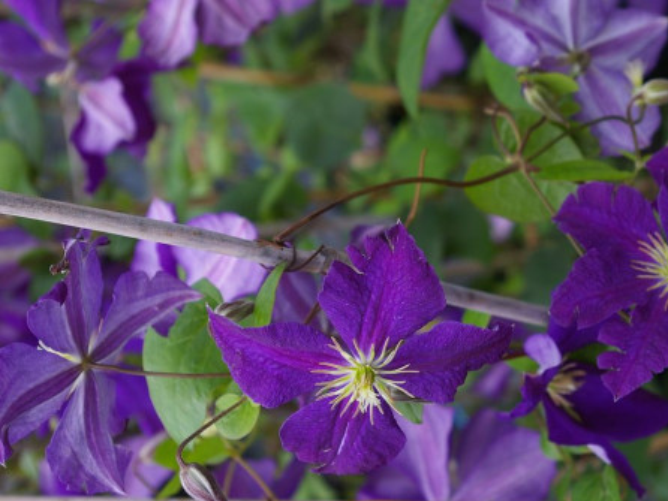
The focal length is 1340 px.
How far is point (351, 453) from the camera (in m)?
0.422
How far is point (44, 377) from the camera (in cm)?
44.2
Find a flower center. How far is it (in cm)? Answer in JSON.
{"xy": [363, 379], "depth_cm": 42.2}
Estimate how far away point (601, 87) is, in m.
0.528
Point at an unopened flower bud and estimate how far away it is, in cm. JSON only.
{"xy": [210, 495], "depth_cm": 42.2}
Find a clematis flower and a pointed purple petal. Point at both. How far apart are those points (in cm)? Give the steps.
Clematis flower: at (360, 356), depth ≈ 42.2 cm
Pointed purple petal: at (382, 292), depth ≈ 40.9 cm
Difference in the image plane ≈ 2.2 cm
Depth difference = 42.2 − 40.9 = 1.3 cm
Total distance = √(difference in the image plane² + depth difference²) = √(2.2² + 1.3²) = 2.6 cm
